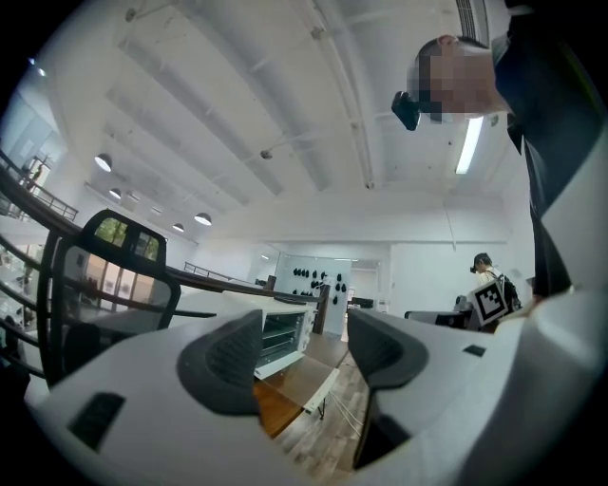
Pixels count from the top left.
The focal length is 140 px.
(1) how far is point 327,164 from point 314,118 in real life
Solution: The distance is about 1.04 m.
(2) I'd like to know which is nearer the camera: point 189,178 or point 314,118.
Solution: I'd say point 314,118.
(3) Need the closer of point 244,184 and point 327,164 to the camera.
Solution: Should be point 327,164.
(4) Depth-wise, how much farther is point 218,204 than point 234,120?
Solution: Looks like 2.56 m.
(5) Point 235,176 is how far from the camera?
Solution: 3.53 m from the camera.
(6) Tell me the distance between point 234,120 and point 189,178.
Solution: That's roughly 2.60 m.
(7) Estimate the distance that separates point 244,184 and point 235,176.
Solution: Around 0.37 m.
